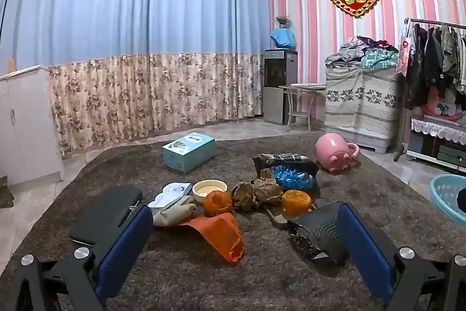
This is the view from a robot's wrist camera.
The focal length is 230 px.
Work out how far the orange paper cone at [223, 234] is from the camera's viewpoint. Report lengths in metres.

Around 0.257 m

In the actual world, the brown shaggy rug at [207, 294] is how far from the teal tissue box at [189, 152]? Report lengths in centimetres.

Around 31.6 cm

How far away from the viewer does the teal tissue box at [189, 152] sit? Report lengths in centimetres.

Around 47.1 cm

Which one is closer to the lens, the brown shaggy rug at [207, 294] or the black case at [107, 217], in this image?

The brown shaggy rug

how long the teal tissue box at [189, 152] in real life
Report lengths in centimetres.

Around 13.0 cm

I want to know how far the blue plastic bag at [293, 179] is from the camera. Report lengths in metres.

Around 0.364 m

